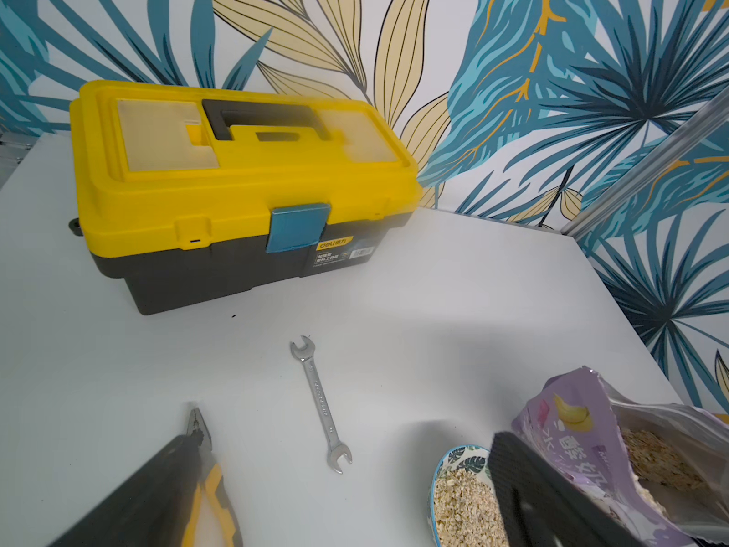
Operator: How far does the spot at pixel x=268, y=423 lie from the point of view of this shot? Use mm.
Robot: I'd estimate 329 mm.
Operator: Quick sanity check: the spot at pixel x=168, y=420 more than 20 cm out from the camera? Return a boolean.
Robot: True
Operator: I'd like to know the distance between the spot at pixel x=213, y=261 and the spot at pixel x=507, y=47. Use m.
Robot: That's roughly 0.521 m.
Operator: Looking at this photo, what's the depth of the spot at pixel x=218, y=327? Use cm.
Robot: The depth is 36.3 cm.
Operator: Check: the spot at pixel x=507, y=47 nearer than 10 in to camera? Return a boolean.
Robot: False
